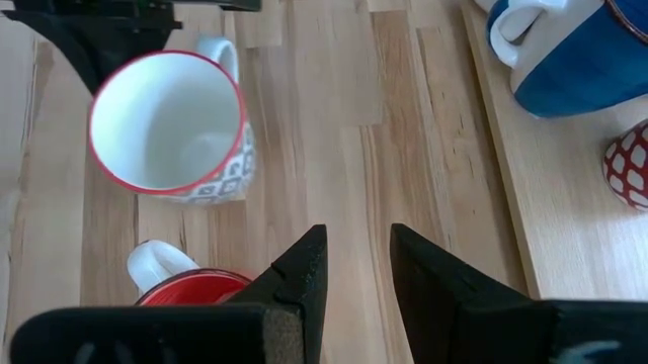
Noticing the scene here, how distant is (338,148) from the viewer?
0.955 ft

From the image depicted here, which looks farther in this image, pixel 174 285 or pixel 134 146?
pixel 134 146

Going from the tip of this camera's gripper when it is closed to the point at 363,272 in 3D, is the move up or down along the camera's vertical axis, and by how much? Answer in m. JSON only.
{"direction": "down", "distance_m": 0.054}

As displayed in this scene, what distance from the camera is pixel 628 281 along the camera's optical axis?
0.236 m

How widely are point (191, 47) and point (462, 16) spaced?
0.875ft

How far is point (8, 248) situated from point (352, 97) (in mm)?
307

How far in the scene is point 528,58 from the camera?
224 mm

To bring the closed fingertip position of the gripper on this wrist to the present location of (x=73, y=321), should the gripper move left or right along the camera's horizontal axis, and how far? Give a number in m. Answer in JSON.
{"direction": "left", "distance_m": 0.038}

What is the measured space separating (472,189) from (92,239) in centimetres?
32.1

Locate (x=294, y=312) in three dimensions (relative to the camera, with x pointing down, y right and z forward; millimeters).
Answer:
(21, -6, 53)

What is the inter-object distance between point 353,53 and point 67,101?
26.0 centimetres

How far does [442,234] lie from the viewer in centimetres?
28.1

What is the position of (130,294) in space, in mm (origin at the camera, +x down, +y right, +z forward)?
(87, -157, 254)

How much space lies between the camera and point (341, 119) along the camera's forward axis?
0.297m

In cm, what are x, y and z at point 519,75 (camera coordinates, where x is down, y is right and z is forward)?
(-8.0, 13.9, 23.8)

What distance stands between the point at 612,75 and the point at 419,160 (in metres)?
0.142

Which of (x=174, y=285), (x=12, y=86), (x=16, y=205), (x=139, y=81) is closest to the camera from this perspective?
(x=174, y=285)

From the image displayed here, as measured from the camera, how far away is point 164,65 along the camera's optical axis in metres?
0.193

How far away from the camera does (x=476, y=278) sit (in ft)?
0.226

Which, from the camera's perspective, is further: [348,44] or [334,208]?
[348,44]

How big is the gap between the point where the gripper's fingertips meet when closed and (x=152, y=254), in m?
0.134

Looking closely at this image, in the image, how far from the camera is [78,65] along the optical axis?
0.634ft

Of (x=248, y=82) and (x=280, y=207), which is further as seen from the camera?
(x=248, y=82)

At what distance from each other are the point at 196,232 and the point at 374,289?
0.499ft

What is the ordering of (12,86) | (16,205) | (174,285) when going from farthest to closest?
(12,86) → (16,205) → (174,285)

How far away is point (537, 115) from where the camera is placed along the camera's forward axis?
25.7 centimetres

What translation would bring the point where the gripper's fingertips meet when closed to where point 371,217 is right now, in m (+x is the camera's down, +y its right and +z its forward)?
(0.010, 0.024, 0.170)
